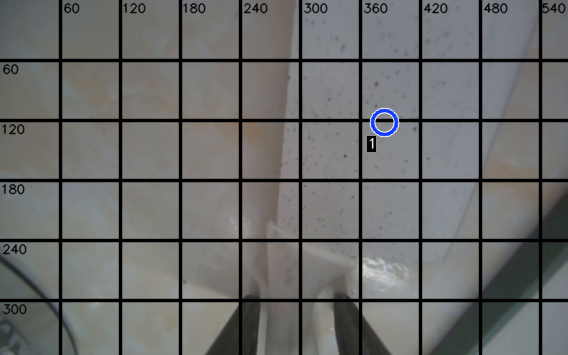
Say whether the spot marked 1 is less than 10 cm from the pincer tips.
Yes
